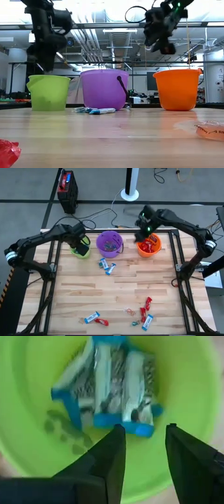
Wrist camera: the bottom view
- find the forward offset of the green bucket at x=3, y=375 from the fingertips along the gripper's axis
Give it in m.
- Roughly 0.041 meters
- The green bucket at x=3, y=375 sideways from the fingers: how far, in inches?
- 3.7 inches to the left
